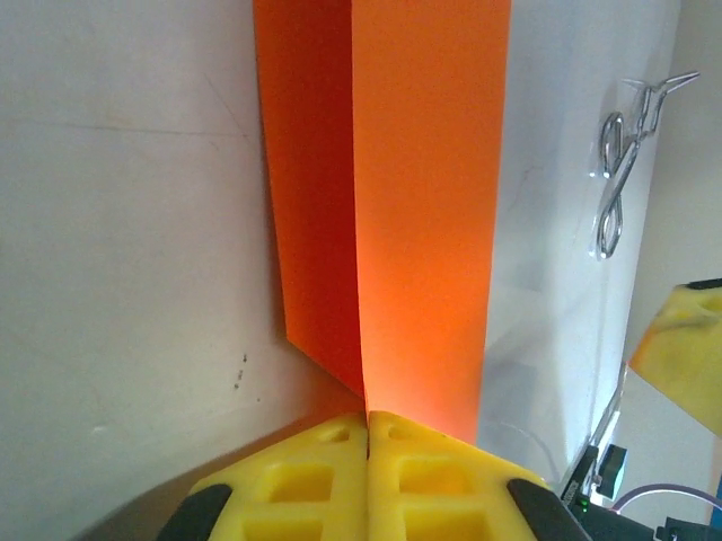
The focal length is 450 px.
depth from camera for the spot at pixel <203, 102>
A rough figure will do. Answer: 7 centimeters.
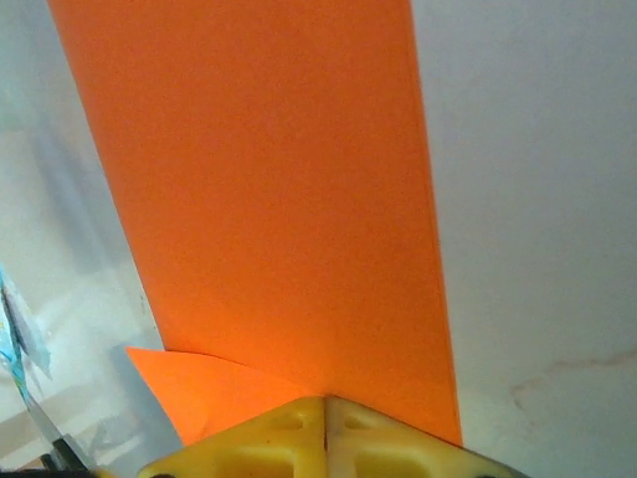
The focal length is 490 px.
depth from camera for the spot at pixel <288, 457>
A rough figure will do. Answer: 7 centimeters.
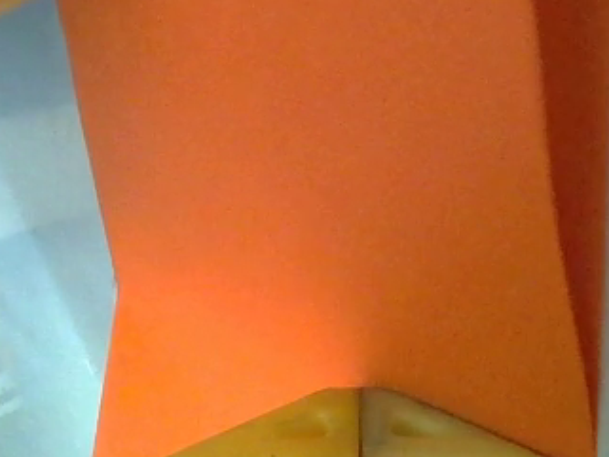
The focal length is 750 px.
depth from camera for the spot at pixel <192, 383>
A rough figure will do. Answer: 14 centimeters.
